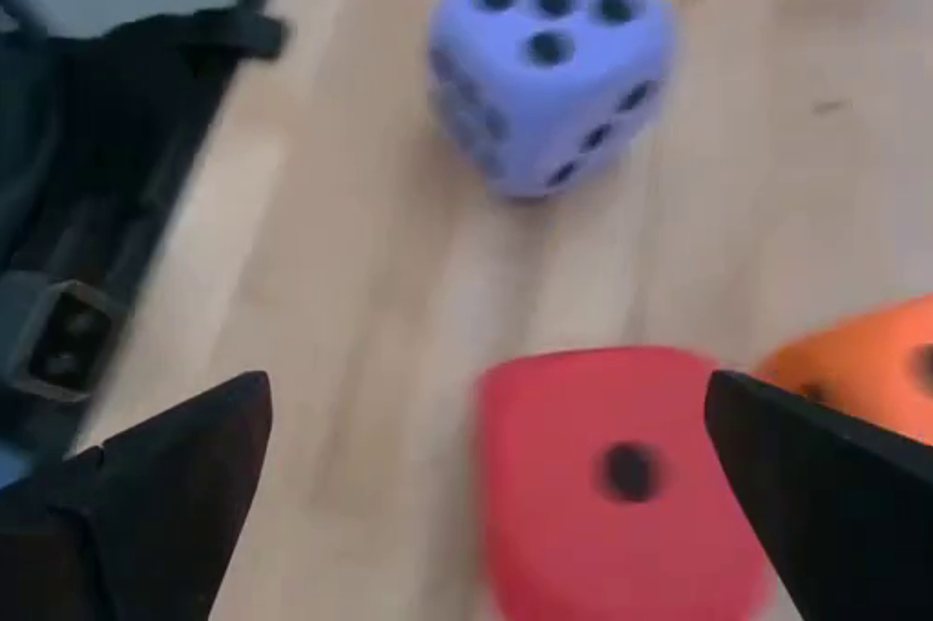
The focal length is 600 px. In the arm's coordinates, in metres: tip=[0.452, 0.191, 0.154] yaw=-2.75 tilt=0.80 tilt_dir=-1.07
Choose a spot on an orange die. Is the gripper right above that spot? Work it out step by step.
Orange die: pixel (908, 368)
Going straight down, the gripper lands at: (497, 491)
Offset right in the image ≈ 0.116 m
Offset up in the image ≈ 0.024 m
Image right, in the arm's axes = (cos(yaw), sin(yaw)) = (cos(-2.75), sin(-2.75)) = (-0.924, -0.382)
Image up, in the arm's axes = (-sin(yaw), cos(yaw)) = (0.382, -0.924)
Move = offset right × image right + offset up × image up = 0.116 × (-0.924, -0.382) + 0.024 × (0.382, -0.924) = (-0.098, -0.066) m
Goal = tip + move = (0.452, 0.191) + (-0.098, -0.066) = (0.354, 0.125) m
Length of the move = √((-0.098)² + (-0.066)²) = 0.118 m
Lined up (within 0.02 m)? 0.118 ≥ 0.02, so no
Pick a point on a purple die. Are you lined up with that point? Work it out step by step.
Purple die: pixel (550, 30)
Going straight down, the gripper lands at: (497, 491)
Offset right in the image ≈ 0.025 m
Offset up in the image ≈ 0.147 m
Image right, in the arm's axes = (cos(yaw), sin(yaw)) = (cos(-2.75), sin(-2.75)) = (-0.924, -0.382)
Image up, in the arm's axes = (-sin(yaw), cos(yaw)) = (0.382, -0.924)
Move = offset right × image right + offset up × image up = 0.025 × (-0.924, -0.382) + 0.147 × (0.382, -0.924) = (0.033, -0.145) m
Goal = tip + move = (0.452, 0.191) + (0.033, -0.145) = (0.485, 0.046) m
Length of the move = √(0.033² + (-0.145)²) = 0.149 m
Lined up (within 0.02 m)? 0.149 ≥ 0.02, so no
